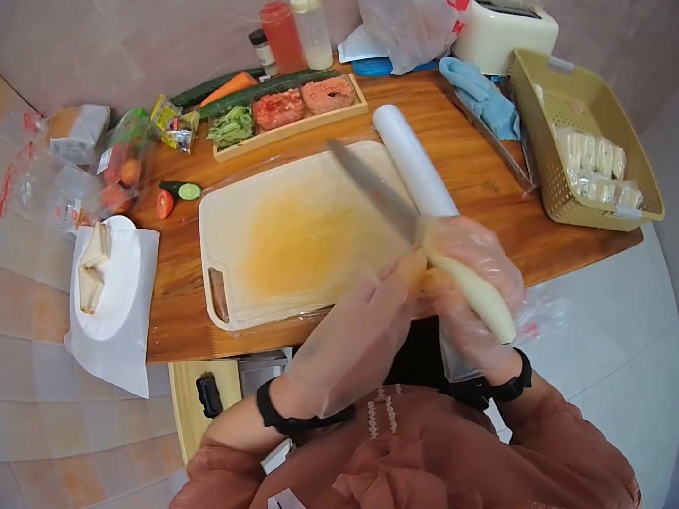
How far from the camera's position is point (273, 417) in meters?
0.25

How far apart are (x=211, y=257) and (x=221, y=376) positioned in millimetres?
394

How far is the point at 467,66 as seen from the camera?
41.5cm

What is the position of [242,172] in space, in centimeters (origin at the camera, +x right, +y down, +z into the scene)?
(-17.1, -14.5, 47.8)

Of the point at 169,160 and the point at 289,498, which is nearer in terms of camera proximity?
the point at 289,498

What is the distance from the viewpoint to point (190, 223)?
1.496 ft

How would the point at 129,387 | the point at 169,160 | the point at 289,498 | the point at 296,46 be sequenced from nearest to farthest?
the point at 289,498 → the point at 129,387 → the point at 296,46 → the point at 169,160

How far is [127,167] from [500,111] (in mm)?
722

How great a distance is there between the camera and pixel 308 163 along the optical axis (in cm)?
43.5

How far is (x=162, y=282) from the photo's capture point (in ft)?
1.43

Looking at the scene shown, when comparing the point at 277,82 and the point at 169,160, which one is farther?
the point at 169,160

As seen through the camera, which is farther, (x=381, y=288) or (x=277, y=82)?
(x=277, y=82)

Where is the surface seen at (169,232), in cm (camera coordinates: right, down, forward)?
(-30.9, -4.1, 46.3)

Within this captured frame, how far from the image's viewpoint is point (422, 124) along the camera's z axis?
45.4 cm

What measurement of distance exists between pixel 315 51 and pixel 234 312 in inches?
20.35

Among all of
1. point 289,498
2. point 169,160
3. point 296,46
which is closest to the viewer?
point 289,498

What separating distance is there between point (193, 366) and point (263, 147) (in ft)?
1.93

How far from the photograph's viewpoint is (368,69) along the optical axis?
49.9cm

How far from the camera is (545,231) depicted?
14.39 inches

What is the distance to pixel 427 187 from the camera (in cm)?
36.9

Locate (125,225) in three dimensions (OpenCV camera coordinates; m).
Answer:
(-0.425, -0.060, 0.460)

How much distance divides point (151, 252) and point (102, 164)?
0.830 ft

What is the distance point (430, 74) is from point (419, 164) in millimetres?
273
